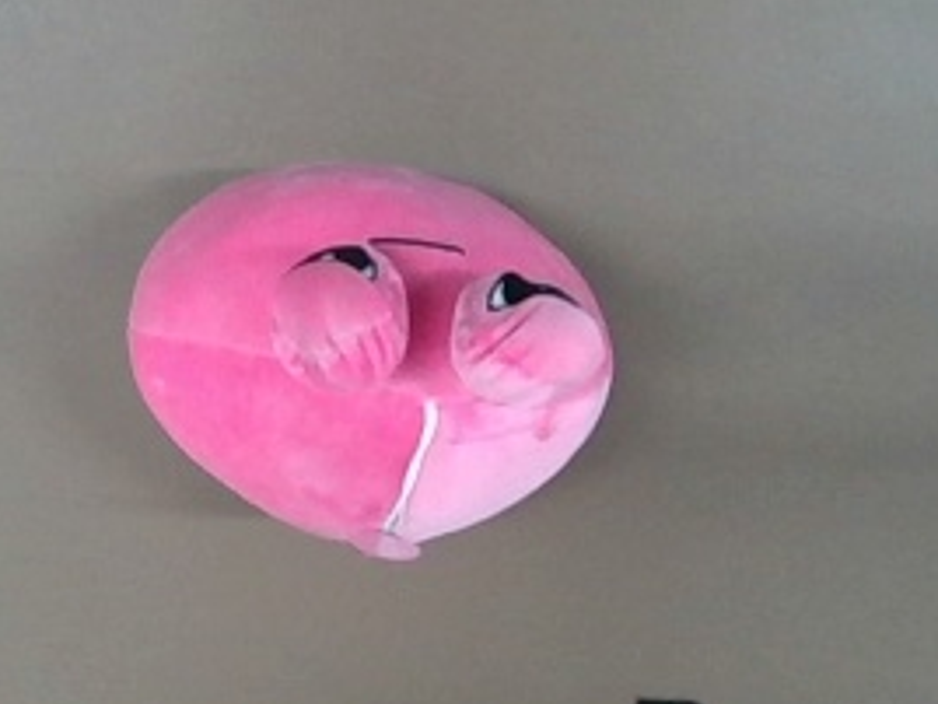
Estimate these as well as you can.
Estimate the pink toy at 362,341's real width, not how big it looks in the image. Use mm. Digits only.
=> 171
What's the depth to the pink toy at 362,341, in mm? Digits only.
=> 422
